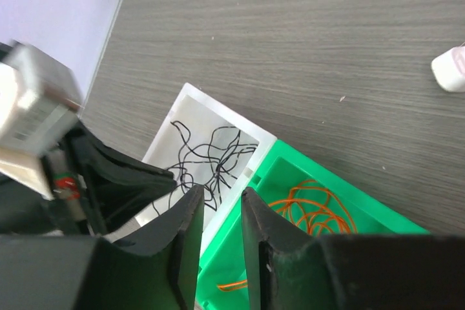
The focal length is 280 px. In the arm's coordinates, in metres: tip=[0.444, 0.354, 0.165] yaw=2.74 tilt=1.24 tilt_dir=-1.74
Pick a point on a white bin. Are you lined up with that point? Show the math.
White bin: pixel (198, 112)
Going straight down, the gripper lands at: (301, 213)
Offset right in the picture ≈ -0.091 m
Offset up in the picture ≈ 0.109 m
Picture right, in the arm's axes = (cos(yaw), sin(yaw)) = (cos(2.74), sin(2.74)) = (-0.920, 0.391)
Picture up, in the arm's axes = (-sin(yaw), cos(yaw)) = (-0.391, -0.920)
Move = offset right × picture right + offset up × picture up = -0.091 × (-0.920, 0.391) + 0.109 × (-0.391, -0.920) = (0.041, -0.136) m
New position = tip + move = (0.444, 0.354) + (0.041, -0.136) = (0.485, 0.218) m
Distance to move = √(0.041² + (-0.136)²) = 0.142 m
Lined up (within 0.02 m)? 0.142 ≥ 0.02, so no
